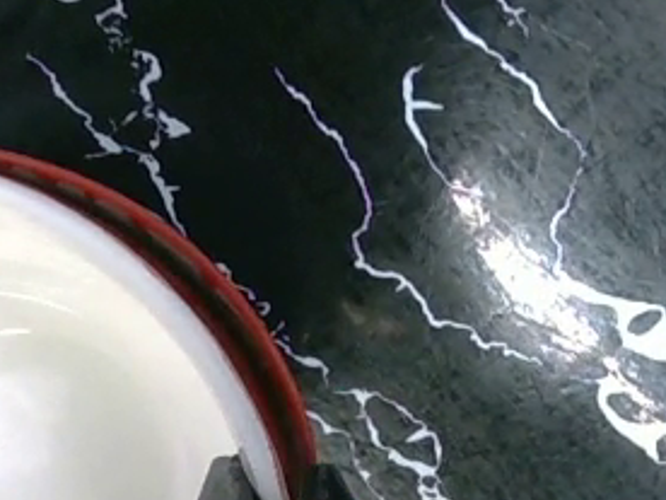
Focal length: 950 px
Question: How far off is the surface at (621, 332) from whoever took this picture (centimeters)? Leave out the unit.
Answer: 19.9

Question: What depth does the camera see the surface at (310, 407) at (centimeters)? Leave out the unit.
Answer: 20.5

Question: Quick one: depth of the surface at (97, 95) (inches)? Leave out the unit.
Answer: 7.5

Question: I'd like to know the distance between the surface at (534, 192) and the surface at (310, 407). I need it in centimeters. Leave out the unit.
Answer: 6.5

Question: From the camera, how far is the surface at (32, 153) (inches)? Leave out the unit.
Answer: 7.6

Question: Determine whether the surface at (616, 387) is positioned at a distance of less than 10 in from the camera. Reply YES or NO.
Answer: YES

